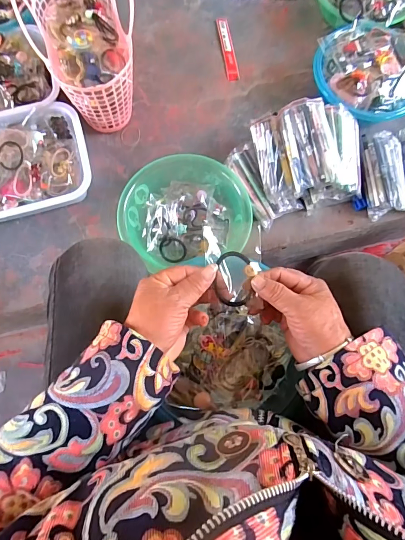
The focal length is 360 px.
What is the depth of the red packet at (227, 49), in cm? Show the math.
Opposite edges: (221, 18), (234, 81)
Actual span ~ 14.8 cm
Span in the image = sqrt((234 - 221)**2 + (81 - 18)**2) = 64 px
Depth = focal length * actual span / span in the image = 360 * 14.8 / 64 = 83.2 cm
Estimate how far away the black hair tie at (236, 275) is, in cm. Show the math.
Opposite edges: (236, 251), (236, 307)
Actual span ~ 5.8 cm
Span in the image = 307 - 251 = 56 px
Depth = focal length * actual span / span in the image = 360 * 5.8 / 56 = 37.3 cm
